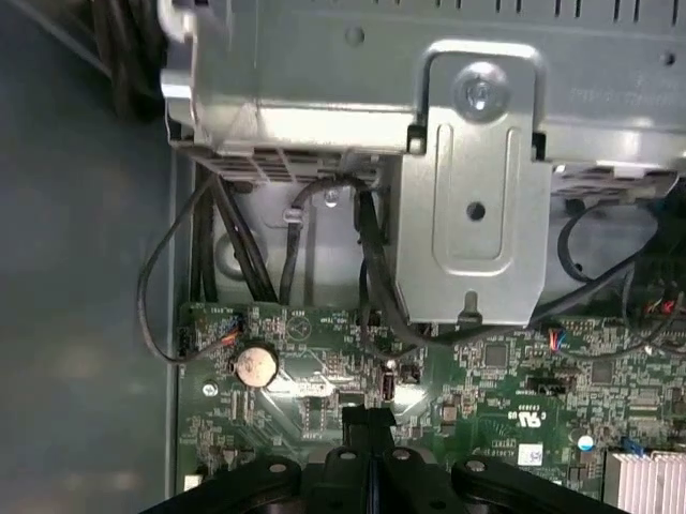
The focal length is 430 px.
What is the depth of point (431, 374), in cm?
22.1
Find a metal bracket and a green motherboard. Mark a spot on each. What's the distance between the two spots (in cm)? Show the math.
Metal bracket: at (473, 202), depth ≈ 13.4 cm
Green motherboard: at (501, 396), depth ≈ 22.3 cm
Difference across the image ≈ 9.9 cm
Depth difference = 22.3 - 13.4 = 8.9 cm
Total distance = √(difference across the image² + depth difference²) = √(9.9² + 8.9²) = 13.3 cm
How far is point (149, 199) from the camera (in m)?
0.177
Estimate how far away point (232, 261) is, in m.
0.229
